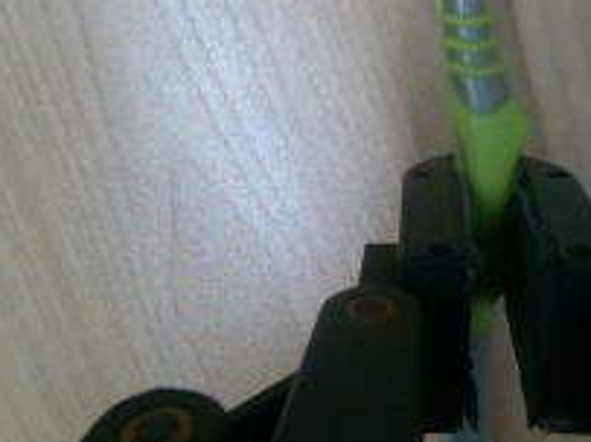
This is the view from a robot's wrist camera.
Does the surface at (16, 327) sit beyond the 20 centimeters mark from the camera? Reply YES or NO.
NO.
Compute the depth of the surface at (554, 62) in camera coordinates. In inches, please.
3.9
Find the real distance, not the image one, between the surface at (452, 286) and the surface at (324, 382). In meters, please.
0.021
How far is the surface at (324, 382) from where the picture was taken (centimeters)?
6.2
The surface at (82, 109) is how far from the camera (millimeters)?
117
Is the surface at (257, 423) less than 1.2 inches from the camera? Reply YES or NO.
NO.
